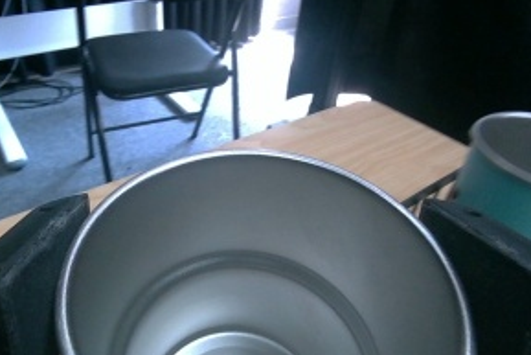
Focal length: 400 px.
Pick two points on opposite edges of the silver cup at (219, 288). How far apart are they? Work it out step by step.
Real span ~ 7.0 cm
Opposite edges: (59, 288), (458, 288)
Span in the image = 458 - 59 = 399 px
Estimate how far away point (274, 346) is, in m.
0.119
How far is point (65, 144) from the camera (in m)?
1.560
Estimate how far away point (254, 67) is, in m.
2.122
